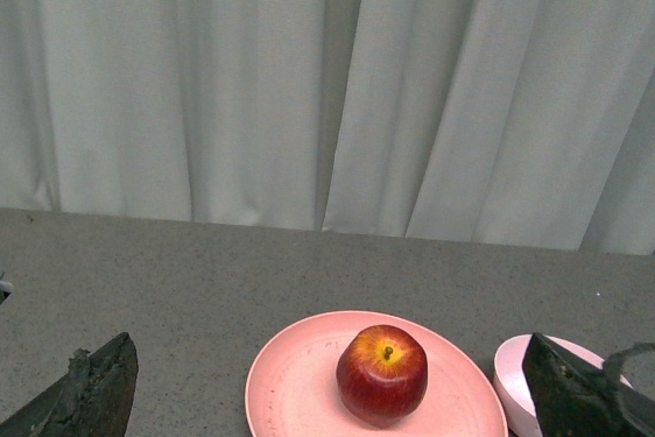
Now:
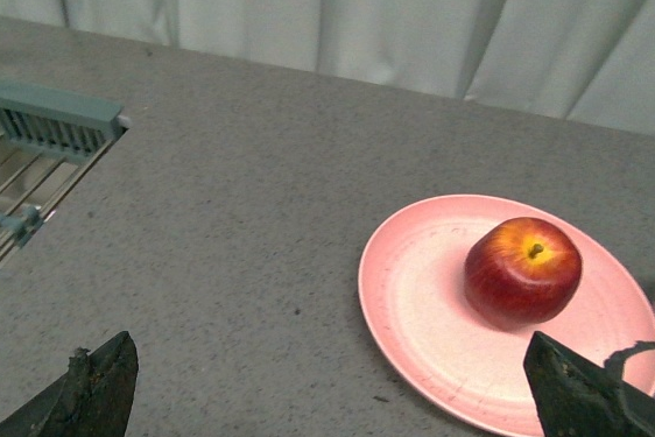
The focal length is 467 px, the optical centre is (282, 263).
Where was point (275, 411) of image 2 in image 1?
out of view
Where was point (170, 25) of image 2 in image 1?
[51, 192]
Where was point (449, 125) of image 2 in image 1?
[312, 253]
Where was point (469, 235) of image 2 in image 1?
[340, 347]
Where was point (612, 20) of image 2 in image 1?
[415, 163]
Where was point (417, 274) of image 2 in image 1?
[300, 391]
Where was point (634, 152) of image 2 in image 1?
[460, 256]
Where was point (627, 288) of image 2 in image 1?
[472, 371]
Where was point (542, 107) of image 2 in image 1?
[385, 230]
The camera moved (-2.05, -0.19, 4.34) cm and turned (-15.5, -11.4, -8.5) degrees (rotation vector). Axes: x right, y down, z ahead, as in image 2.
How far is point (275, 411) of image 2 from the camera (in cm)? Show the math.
In image 1: out of view, so can't triangulate
Depth by eye ≈ 32.7 cm
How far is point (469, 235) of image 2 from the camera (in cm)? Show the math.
In image 1: (340, 347)
Lens distortion: small
Corrected for the turn = (340, 347) rotated by (15.5, 11.4, 8.5) degrees = (432, 236)
Shift in x = 432 - 469 = -37 px
Pixels from centre = 432 - 282 = 150 px
Depth = (focal length × move right - pixels from centre × move ahead) / shift = (467 × (-2.05) - 150 × 4.34) / (-37) = (-957.35 - 651) / (-37) = -1608.35 / (-37) = 43.5 cm
